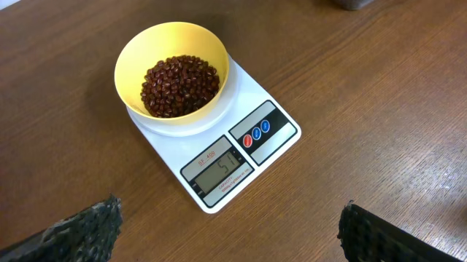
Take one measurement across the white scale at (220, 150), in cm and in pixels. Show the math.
Physical size ≈ 15.1 cm
Edges: (167, 164), (262, 88)
Apparent size = √((262 − 167)² + (164 − 88)²) = 122 px
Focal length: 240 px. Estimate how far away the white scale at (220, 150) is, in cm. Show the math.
Depth = focal length × physical size / apparent size = 240 × 15.1 / 122 = 29.7 cm
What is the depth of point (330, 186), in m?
0.284
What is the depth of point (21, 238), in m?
0.267
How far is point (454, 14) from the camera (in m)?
0.377
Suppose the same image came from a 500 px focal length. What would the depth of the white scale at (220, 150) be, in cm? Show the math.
Depth = focal length × physical size / apparent size = 500 × 15.1 / 122 = 61.9 cm
